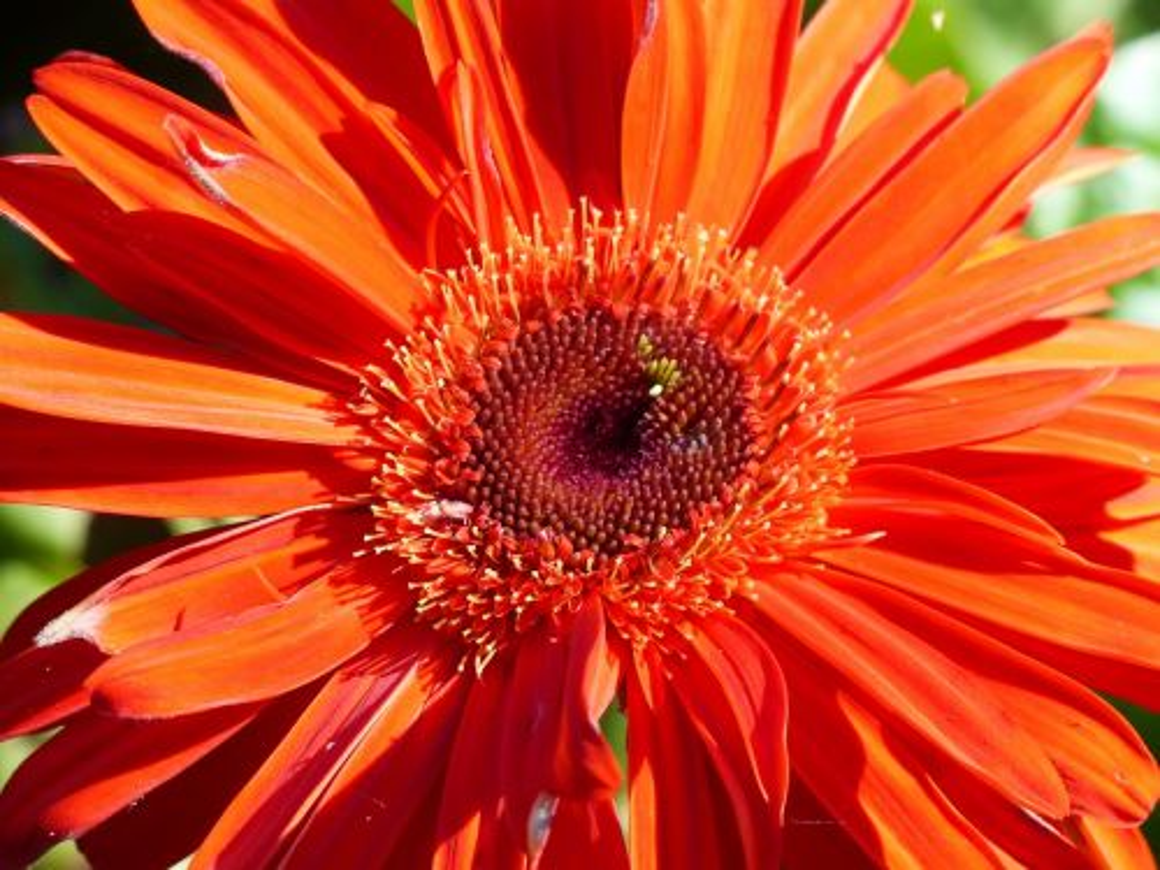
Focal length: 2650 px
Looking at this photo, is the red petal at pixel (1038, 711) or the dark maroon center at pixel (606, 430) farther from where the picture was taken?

It's the dark maroon center.

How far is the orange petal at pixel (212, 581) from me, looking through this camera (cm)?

Roughly 18.7 centimetres.

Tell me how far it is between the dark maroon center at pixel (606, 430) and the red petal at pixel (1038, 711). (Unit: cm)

approx 4.5 centimetres

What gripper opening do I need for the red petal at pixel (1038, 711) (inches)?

It measures about 0.3 inches.

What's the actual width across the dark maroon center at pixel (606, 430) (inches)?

I'd estimate 0.9 inches.

